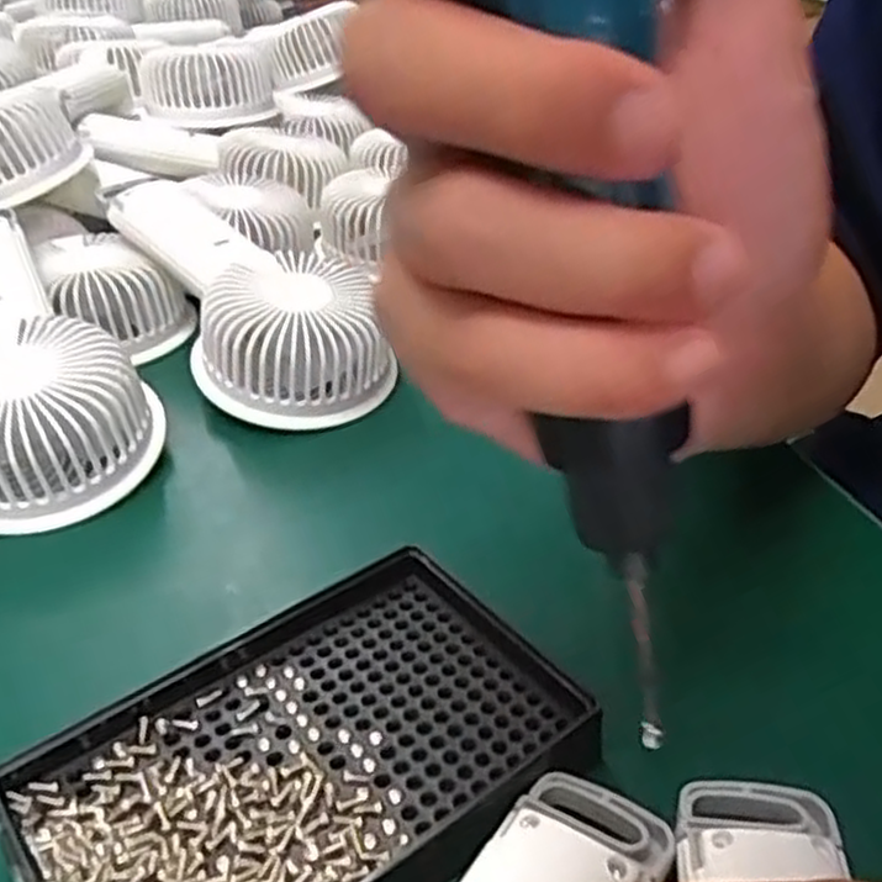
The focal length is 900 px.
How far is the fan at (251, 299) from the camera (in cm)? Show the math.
Edge pixels: (165, 180), (299, 433)
True size ≈ 13.3 cm
Size in the image = √((299 - 165)² + (433 - 180)²) = 286 px
Depth = focal length · true size / size in the image = 900 · 13.3 / 286 = 41.9 cm
